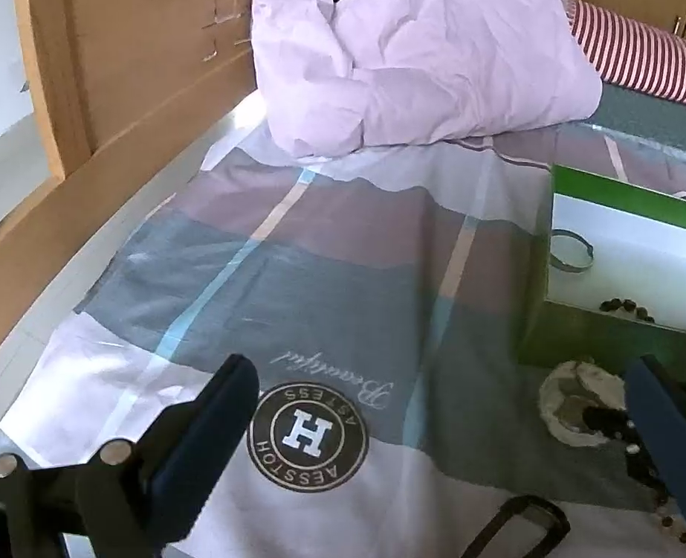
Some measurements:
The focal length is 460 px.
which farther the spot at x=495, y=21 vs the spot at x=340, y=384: the spot at x=495, y=21
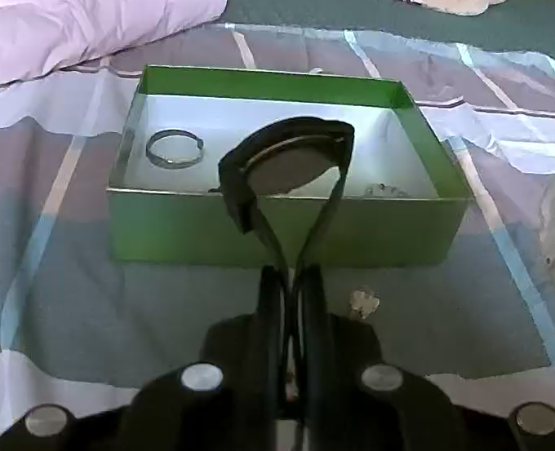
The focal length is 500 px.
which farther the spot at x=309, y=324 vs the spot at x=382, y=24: the spot at x=382, y=24
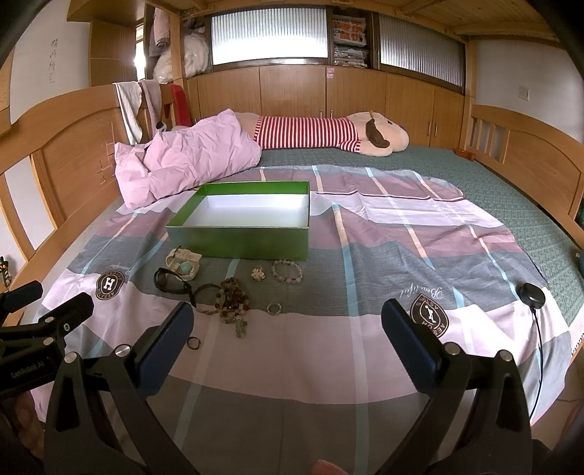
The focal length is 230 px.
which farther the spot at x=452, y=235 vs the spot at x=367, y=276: the spot at x=452, y=235
